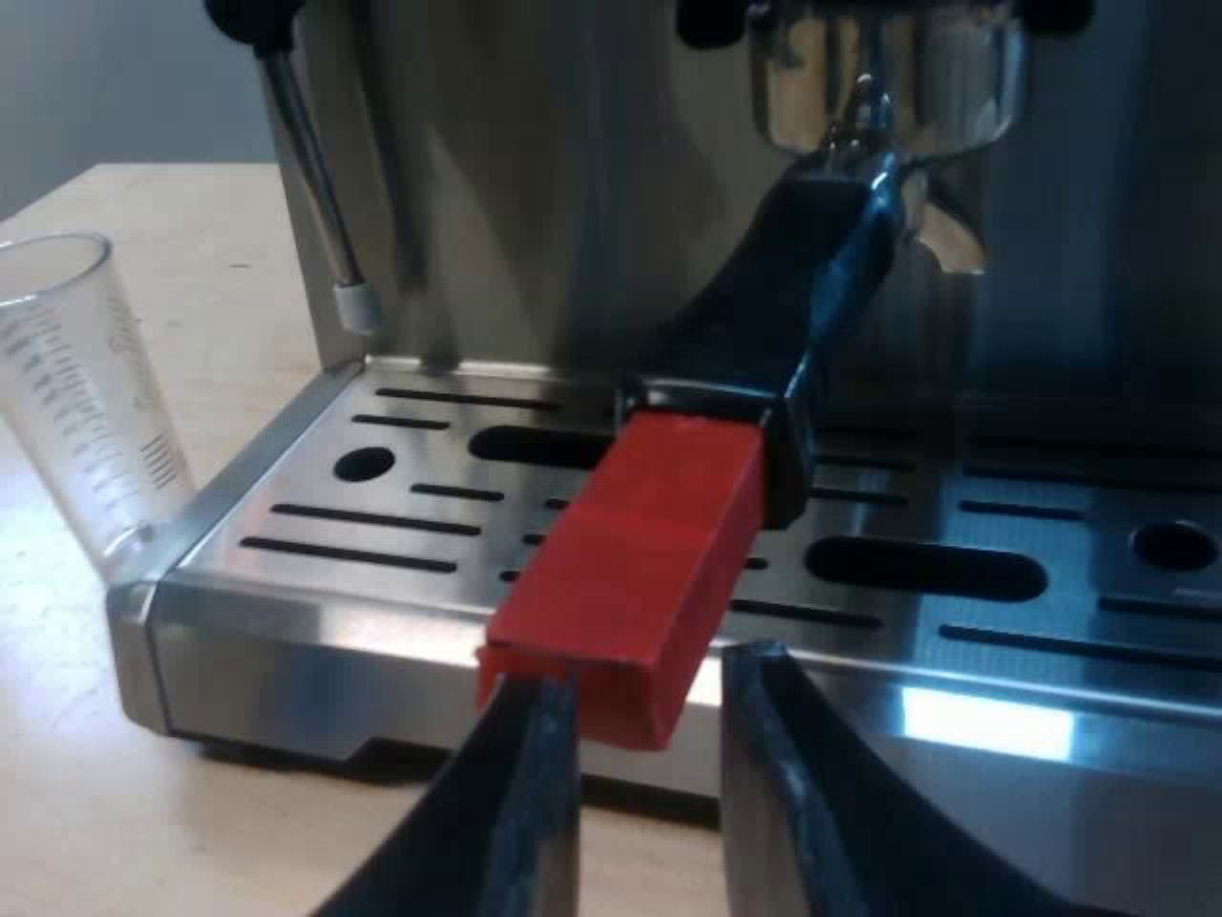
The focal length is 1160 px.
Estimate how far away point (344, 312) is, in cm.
36.9
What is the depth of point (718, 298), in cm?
17.7
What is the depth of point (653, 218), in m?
0.337
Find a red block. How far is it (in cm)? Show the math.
Location: (617, 606)
Opposite edges: (549, 536), (723, 610)
Size in the image = sqrt((723 - 549)^2 + (610 - 536)^2) = 189 px
True size ≈ 2.3 cm
Depth = focal length * true size / size in the image = 1160 * 2.3 / 189 = 14.1 cm
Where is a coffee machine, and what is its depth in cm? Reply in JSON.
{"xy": [527, 180], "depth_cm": 34.3}
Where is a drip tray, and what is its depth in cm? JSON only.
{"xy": [974, 554], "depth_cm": 28.5}
